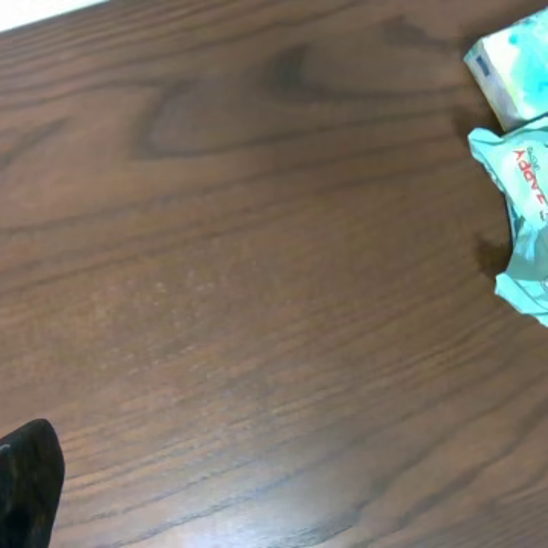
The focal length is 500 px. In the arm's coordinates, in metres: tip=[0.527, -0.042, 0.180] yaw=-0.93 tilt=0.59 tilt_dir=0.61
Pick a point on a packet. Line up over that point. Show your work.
Packet: pixel (539, 160)
Going straight down, the gripper lands at: (295, 386)
Offset right in the image ≈ 0.126 m
Offset up in the image ≈ 0.119 m
Image right, in the arm's axes = (cos(yaw), sin(yaw)) = (cos(-0.93), sin(-0.93)) = (0.598, -0.802)
Image up, in the arm's axes = (-sin(yaw), cos(yaw)) = (0.802, 0.598)
Move = offset right × image right + offset up × image up = 0.126 × (0.598, -0.802) + 0.119 × (0.802, 0.598) = (0.171, -0.030) m
New position = tip + move = (0.527, -0.042) + (0.171, -0.030) = (0.698, -0.072) m
Distance to move = √(0.171² + (-0.030)²) = 0.174 m
Lined up already (within 0.02 m)? 0.174 ≥ 0.02, so no
